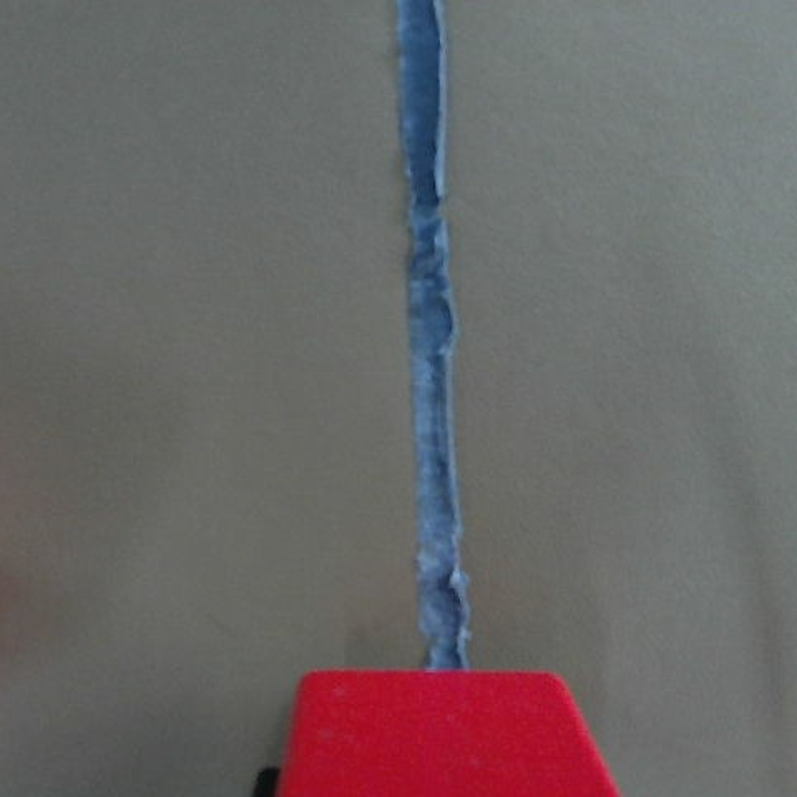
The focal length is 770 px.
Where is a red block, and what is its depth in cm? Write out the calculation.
Position in the image: (374, 734)
Edge pixels: (293, 733), (590, 733)
Span in pixels = 590 − 293 = 297 px
Physical span ≈ 4.2 cm
Distance = focal length × physical span ÷ span in pixels = 770 × 4.2 ÷ 297 = 10.9 cm
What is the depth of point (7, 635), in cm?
15.5
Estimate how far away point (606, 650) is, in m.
0.153
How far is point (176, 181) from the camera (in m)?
0.146
